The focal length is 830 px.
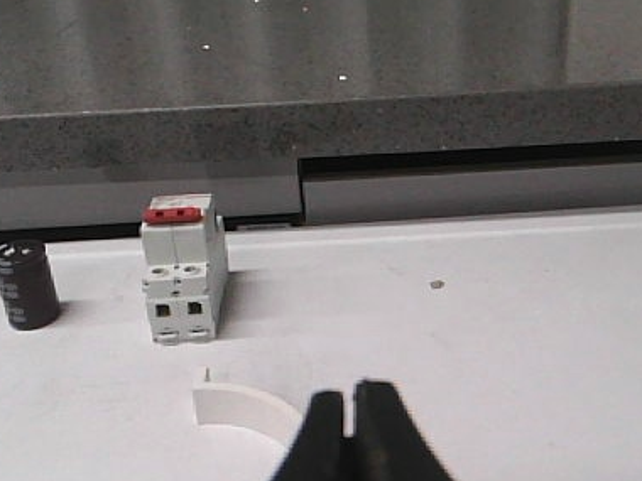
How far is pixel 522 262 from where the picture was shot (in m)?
0.53

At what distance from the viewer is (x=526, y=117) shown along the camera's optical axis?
1.756 feet

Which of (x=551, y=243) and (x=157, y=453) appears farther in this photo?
(x=551, y=243)

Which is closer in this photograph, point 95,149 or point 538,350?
point 538,350

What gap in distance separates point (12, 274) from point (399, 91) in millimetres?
262

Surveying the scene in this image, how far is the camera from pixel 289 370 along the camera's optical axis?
44.5cm

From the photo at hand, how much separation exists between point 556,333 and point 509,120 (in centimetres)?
15.2

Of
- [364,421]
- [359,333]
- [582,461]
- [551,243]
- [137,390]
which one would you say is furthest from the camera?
[551,243]

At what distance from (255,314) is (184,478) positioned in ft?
0.44

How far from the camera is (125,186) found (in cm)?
58.2

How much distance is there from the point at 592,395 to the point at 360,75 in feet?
0.91

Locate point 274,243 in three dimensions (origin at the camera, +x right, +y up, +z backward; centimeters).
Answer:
(-3.2, -0.2, -57.5)

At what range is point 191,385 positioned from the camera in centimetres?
44.0

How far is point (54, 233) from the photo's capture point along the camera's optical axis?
0.60 metres

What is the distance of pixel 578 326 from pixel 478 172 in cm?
15.5

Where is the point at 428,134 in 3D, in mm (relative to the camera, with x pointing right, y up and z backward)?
(71, 70, -543)

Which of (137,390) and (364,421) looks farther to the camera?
(137,390)

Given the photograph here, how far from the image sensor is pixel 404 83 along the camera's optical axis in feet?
1.83

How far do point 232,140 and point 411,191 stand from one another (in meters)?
0.13

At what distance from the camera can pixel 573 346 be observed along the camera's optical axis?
444mm

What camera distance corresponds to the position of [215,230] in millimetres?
489

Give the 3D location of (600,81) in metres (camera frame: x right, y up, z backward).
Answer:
(0.181, 0.103, -0.532)

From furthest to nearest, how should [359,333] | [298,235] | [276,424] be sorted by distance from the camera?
[298,235] → [359,333] → [276,424]
